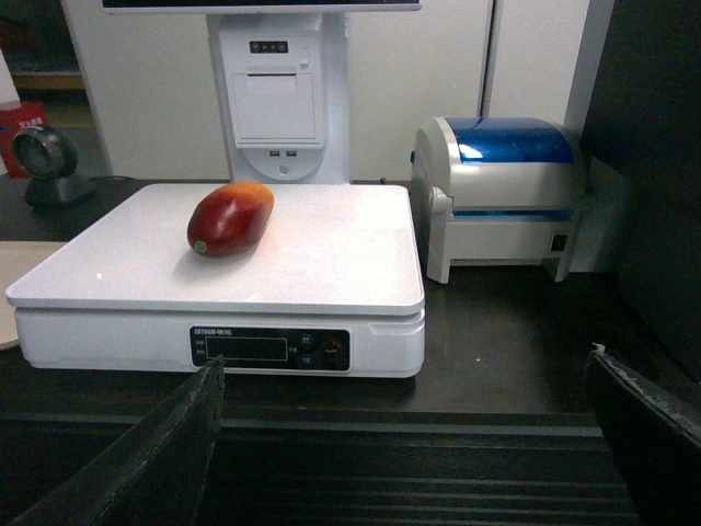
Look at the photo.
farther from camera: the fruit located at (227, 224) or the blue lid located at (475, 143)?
the blue lid
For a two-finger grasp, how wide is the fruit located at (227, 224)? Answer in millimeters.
Best guess: 62 mm.
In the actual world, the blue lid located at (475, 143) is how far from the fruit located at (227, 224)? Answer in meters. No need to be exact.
It comes to 0.28 m.
